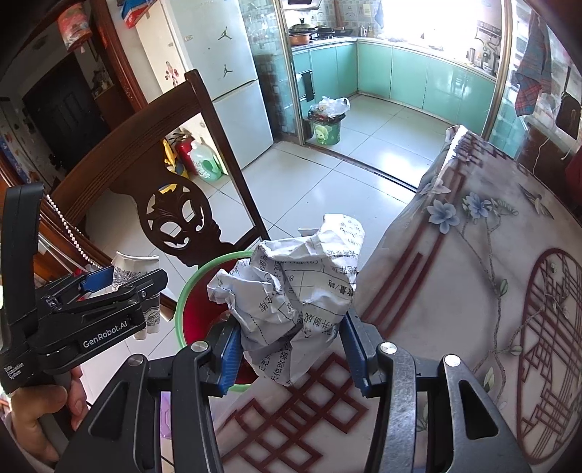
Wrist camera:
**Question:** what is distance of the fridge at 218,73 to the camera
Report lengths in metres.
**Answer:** 1.007 m

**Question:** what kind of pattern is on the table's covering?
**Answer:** it has blue flowers on branches and dark red lattice lines.

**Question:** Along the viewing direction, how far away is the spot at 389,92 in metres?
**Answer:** 1.954 m

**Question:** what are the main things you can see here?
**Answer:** crumpled newspaper, a table, a chair, bins, a fridge, kitchen cabinets and a black gripper

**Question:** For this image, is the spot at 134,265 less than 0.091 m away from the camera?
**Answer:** nope

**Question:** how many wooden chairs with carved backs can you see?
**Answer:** just one

